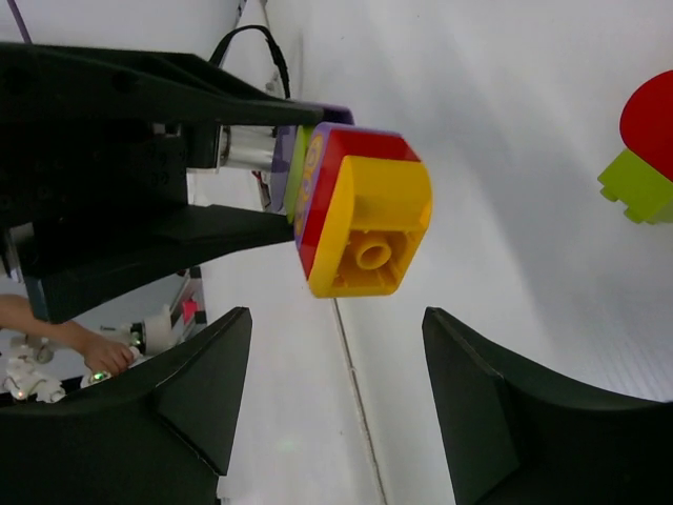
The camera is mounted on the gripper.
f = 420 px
(1) When a scanner sweeps this picture from top to bottom, does it reach the lime green lego near (305, 132) later than the yellow block near (376, 221)?
Solution: no
(2) In image coordinates where y increases downward, which object has the bigger y value: the yellow block near (376, 221) or the lime green lego near (305, 132)?
Solution: the yellow block
